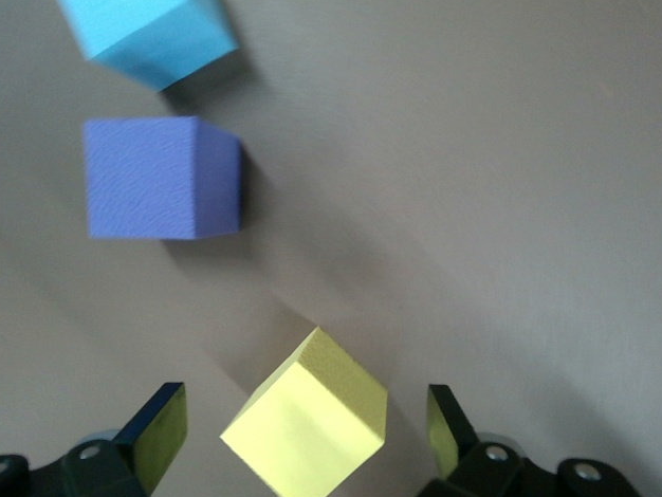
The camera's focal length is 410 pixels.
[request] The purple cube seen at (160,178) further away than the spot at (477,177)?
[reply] no
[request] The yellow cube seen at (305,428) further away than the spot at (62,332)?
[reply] no
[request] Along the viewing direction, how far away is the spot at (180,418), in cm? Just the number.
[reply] 14.6
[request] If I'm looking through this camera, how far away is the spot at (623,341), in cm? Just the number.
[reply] 23.2
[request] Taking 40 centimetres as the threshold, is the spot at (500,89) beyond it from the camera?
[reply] no
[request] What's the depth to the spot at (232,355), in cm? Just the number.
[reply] 27.3
